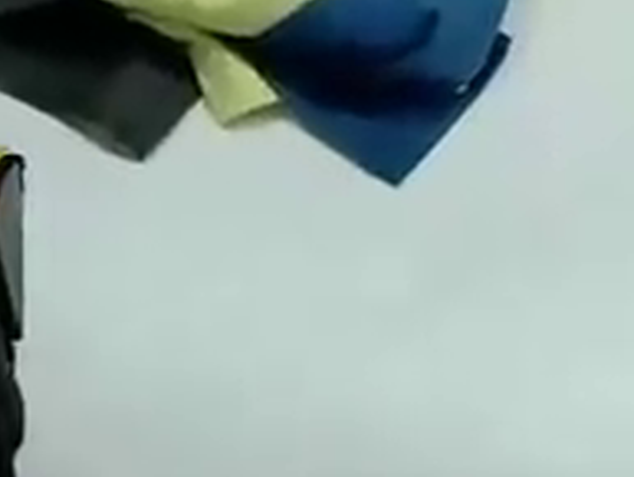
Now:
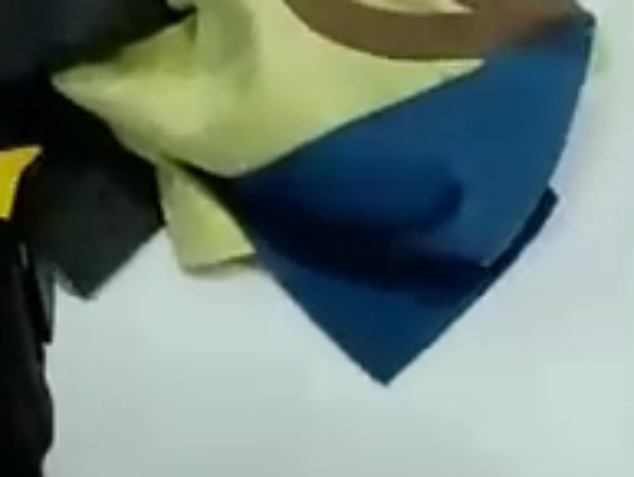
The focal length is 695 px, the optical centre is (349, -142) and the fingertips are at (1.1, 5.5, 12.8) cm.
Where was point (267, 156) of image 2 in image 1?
[284, 12]
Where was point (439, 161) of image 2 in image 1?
out of view
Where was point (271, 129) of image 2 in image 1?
out of view
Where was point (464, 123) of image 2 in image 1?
out of view
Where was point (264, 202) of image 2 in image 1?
[283, 51]
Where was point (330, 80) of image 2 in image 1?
out of view
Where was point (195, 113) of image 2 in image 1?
out of view
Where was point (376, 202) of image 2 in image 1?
[371, 35]
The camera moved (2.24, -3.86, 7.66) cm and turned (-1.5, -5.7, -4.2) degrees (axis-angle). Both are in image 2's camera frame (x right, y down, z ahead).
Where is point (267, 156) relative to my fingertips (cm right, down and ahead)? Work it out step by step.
Match in image 1: (284, 12)
Lens distortion: too large to triangulate
Depth ≈ 19.8 cm
Right of the camera ≈ -2.5 cm
Down from the camera ≈ 9.1 cm
From the fingertips = (right, down, depth) - fingertips = (-2.5, 9.1, 19.8) - (1.1, 5.5, 12.8) = (-3.6, 3.6, 7.0) cm
Between the fingers? no
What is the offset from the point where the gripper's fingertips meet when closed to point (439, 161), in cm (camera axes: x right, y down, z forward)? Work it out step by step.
Match in image 1: out of view, so can't triangulate
Depth ≈ 19.4 cm
Right of the camera ≈ 2.7 cm
Down from the camera ≈ 9.1 cm
From the fingertips = (right, down, depth) - fingertips = (2.7, 9.1, 19.4) - (1.1, 5.5, 12.8) = (1.6, 3.6, 6.6) cm
Between the fingers? no
